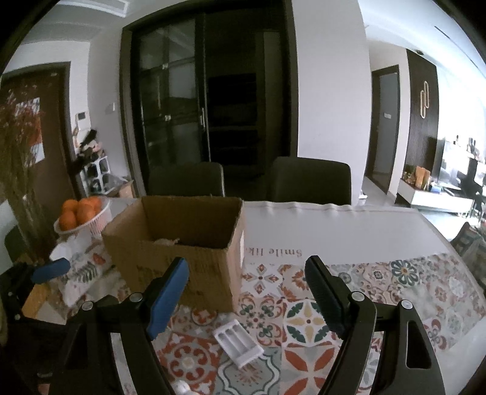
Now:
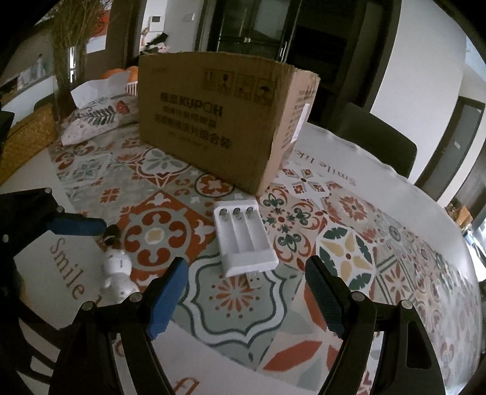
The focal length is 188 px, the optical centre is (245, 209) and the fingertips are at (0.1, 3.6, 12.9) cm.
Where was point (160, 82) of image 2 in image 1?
[132, 259]
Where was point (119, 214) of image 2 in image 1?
[158, 357]
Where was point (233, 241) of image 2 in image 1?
[234, 349]
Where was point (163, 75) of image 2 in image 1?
[132, 256]
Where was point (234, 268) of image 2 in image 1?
[242, 363]
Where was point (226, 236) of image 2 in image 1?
[228, 348]
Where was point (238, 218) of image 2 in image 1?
[230, 334]
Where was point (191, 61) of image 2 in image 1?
[150, 249]
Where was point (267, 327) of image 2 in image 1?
[273, 382]
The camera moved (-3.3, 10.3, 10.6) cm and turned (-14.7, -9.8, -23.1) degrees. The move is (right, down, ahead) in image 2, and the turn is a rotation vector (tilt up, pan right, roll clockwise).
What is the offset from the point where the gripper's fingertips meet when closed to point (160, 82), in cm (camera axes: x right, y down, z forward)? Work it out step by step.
In image 1: (132, 259)
Lens distortion: too large to triangulate
Estimated depth ≈ 17.9 cm
Right of the camera ≈ -10.8 cm
Down from the camera ≈ -16.0 cm
From the fingertips = (right, down, depth) − fingertips = (-10.8, -16.0, 17.9) − (0.1, 3.6, 12.9) = (-10.9, -19.6, 5.0) cm
Between the fingers? no
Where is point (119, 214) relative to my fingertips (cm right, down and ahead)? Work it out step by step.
In image 1: (158, 357)
Lens distortion: too large to triangulate
Estimated depth ≈ 16.9 cm
Right of the camera ≈ -13.6 cm
Down from the camera ≈ 0.6 cm
From the fingertips = (right, down, depth) − fingertips = (-13.6, 0.6, 16.9) − (0.1, 3.6, 12.9) = (-13.7, -3.0, 4.0) cm
Between the fingers? no
